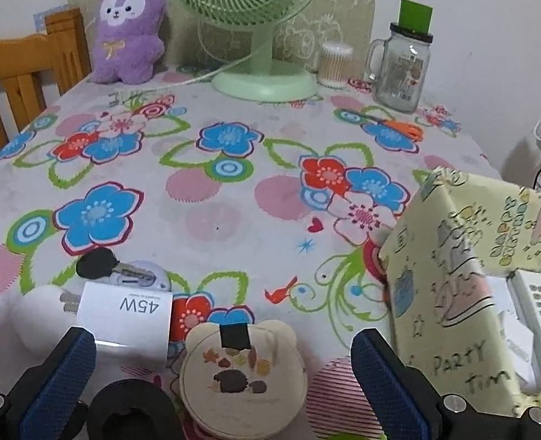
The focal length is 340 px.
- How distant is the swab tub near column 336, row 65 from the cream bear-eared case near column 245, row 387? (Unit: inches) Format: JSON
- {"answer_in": 20}
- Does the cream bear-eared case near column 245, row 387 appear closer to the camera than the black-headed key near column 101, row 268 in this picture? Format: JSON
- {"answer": true}
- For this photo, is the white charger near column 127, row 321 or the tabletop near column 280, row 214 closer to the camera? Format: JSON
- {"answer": "white charger"}
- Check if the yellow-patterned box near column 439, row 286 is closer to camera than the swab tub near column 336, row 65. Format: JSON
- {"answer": true}
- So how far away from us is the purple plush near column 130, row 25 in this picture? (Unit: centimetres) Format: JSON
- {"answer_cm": 46}
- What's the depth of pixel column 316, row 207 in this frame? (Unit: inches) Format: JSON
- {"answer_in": 12}
